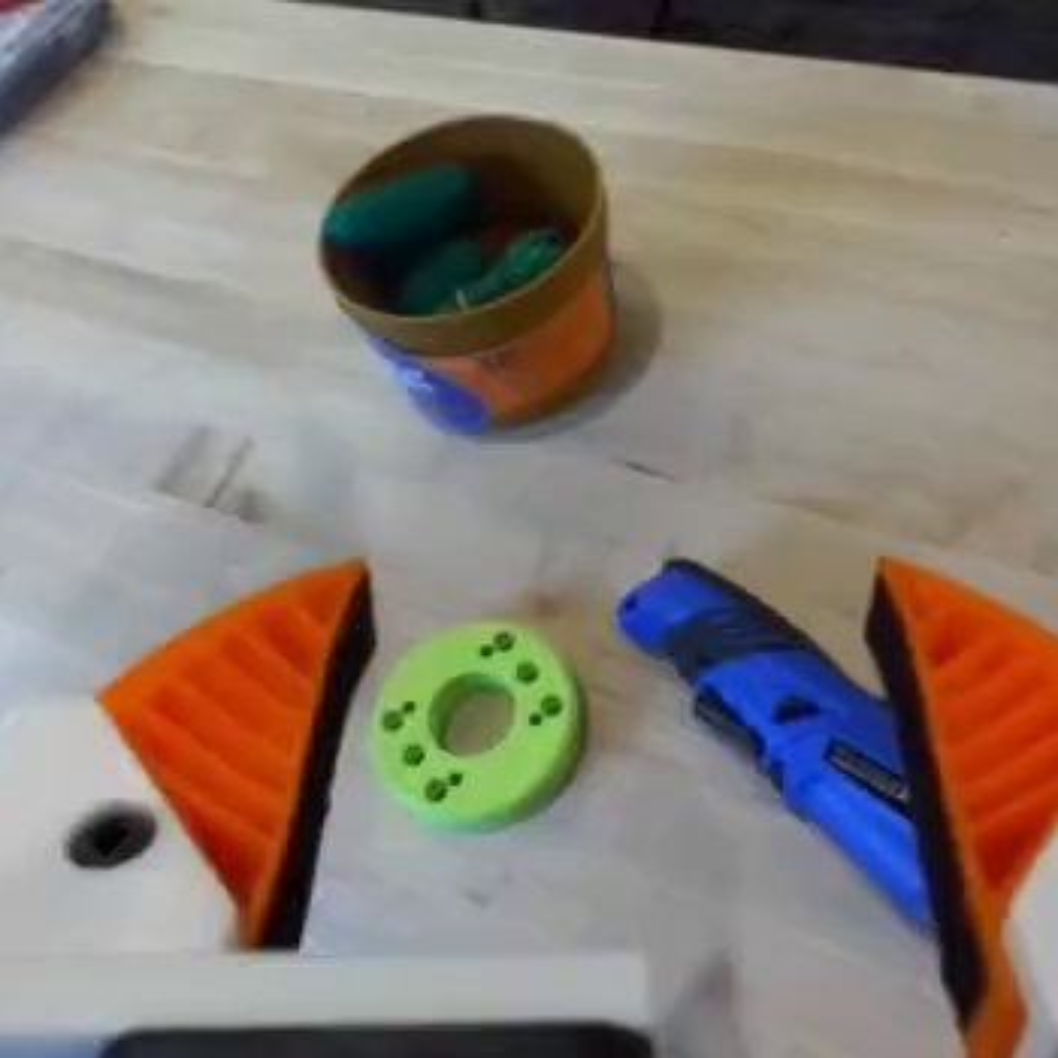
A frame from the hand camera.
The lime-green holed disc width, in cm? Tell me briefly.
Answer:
To fit around the lime-green holed disc, the fingers should spread 9.0 cm.
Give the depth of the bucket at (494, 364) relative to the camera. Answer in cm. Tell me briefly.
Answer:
From the viewpoint of this photo, the bucket at (494, 364) is 50.7 cm away.
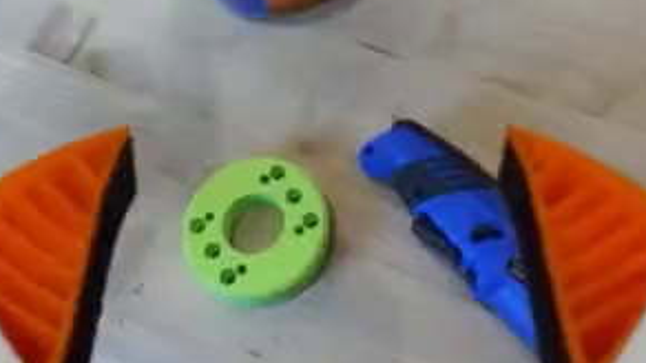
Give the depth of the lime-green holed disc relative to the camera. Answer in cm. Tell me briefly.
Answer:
From the viewpoint of this photo, the lime-green holed disc is 45.9 cm away.
